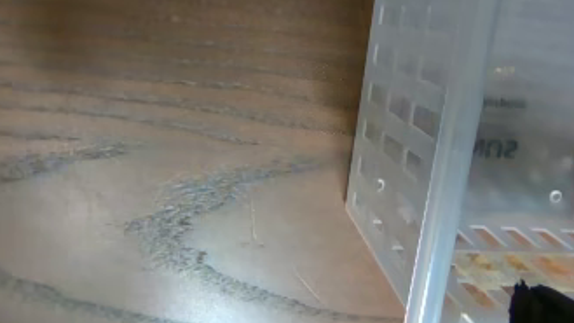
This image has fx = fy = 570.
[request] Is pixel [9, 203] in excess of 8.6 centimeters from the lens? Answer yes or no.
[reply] Yes.
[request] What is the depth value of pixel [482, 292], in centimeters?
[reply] 18.3
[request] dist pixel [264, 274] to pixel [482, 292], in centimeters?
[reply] 8.2
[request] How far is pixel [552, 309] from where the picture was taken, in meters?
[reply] 0.089
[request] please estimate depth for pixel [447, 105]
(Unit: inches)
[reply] 5.1
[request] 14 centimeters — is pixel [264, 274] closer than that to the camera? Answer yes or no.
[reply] No.
